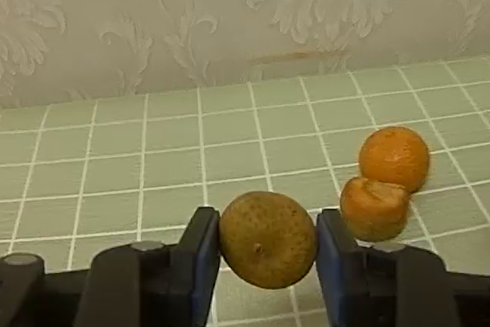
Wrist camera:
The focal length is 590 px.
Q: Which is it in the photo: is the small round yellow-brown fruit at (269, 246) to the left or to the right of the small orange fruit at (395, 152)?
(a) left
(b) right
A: (a) left
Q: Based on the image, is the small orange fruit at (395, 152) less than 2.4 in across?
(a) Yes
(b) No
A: (a) Yes
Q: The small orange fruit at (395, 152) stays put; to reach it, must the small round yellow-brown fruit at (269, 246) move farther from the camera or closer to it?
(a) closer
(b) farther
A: (b) farther
